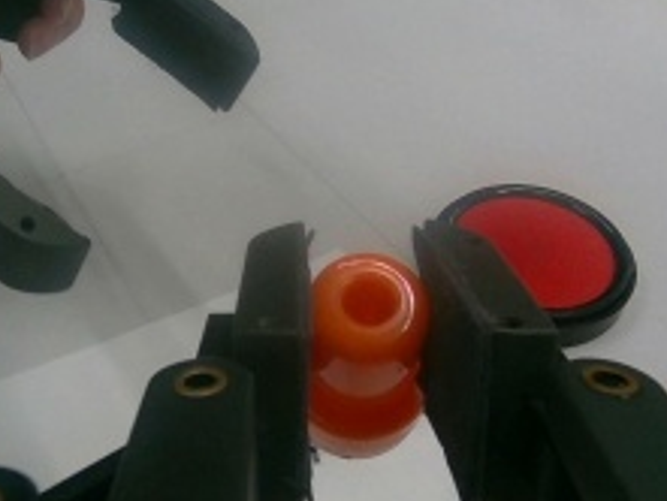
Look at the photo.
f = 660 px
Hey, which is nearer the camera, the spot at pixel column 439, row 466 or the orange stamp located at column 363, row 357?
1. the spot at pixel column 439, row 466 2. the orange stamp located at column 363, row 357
2
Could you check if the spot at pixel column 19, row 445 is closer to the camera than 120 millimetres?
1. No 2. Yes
1
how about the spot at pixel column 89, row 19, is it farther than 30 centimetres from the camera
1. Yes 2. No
1
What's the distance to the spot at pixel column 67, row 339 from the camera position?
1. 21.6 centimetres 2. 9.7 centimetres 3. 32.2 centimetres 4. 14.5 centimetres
1
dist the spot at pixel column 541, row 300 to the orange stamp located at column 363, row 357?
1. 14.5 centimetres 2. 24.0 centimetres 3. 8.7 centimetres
1
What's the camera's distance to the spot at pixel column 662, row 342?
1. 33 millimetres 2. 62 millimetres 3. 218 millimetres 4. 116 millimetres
3
